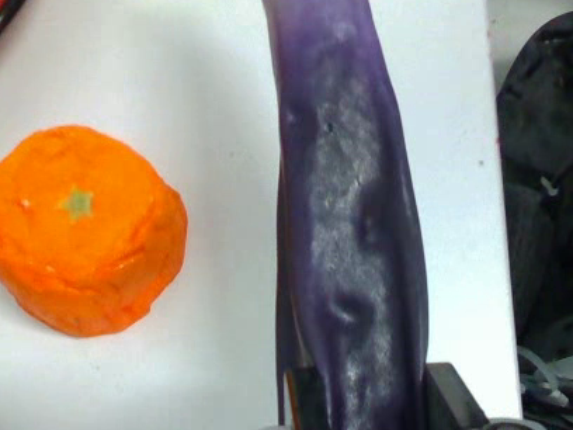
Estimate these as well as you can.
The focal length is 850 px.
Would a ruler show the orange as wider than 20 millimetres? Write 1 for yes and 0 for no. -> 1
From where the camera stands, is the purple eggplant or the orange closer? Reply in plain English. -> Looks like the purple eggplant.
